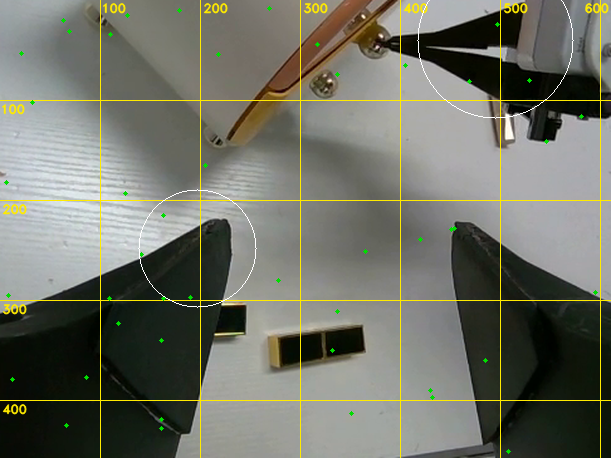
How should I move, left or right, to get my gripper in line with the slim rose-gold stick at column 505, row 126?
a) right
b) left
a
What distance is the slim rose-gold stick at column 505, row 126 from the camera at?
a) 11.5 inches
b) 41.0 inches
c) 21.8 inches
c
